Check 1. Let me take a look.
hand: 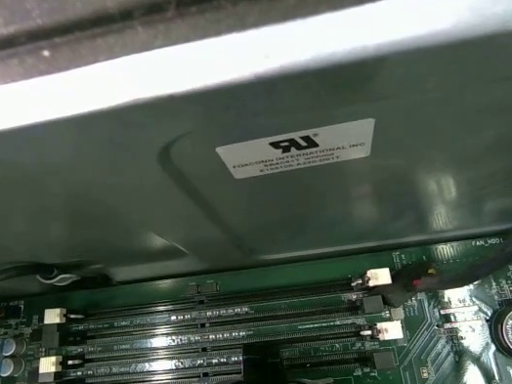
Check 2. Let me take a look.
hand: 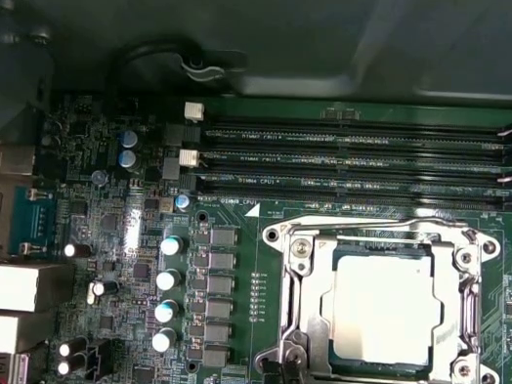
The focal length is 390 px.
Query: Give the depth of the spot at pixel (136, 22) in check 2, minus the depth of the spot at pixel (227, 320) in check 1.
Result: -0.042 metres
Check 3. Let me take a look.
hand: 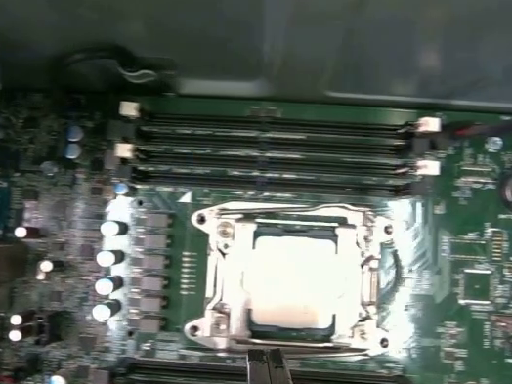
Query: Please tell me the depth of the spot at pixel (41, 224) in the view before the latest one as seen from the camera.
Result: 0.172 metres
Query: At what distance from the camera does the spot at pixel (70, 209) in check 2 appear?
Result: 0.176 metres
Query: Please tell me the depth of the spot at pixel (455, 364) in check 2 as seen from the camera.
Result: 0.157 metres
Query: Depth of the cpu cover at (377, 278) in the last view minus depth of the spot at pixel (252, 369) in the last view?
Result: 0.059 metres
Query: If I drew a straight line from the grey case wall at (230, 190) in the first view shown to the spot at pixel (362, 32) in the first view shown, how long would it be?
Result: 0.060 metres
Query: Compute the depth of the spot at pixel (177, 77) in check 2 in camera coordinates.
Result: 0.167 metres
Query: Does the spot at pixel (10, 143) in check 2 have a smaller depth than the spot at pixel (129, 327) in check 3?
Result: yes
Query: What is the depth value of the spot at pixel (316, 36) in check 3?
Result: 0.143 metres
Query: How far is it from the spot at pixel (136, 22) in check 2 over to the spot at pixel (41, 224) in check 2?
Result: 0.101 metres
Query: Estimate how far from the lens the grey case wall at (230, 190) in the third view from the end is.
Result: 0.093 metres
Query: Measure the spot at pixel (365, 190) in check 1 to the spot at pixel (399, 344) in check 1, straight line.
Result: 0.089 metres
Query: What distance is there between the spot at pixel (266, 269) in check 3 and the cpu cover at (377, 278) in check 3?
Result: 0.055 metres
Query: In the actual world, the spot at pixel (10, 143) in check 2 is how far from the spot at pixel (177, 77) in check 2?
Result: 0.074 metres
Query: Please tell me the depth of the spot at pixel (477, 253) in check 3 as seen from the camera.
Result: 0.194 metres
